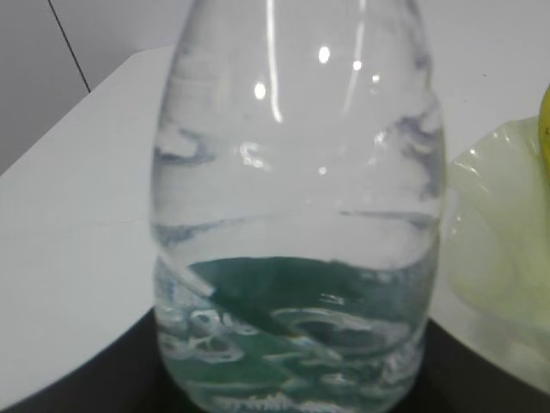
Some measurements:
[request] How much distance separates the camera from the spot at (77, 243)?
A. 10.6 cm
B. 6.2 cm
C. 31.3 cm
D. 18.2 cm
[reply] C
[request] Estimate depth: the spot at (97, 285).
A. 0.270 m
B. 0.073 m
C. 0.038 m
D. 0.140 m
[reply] A
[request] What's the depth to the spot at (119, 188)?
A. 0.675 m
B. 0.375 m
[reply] B
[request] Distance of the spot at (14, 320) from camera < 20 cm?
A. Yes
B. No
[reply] B
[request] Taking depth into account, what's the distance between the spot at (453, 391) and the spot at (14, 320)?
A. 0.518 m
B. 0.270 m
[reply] B
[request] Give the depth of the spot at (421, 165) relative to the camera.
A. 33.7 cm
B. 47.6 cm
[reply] A
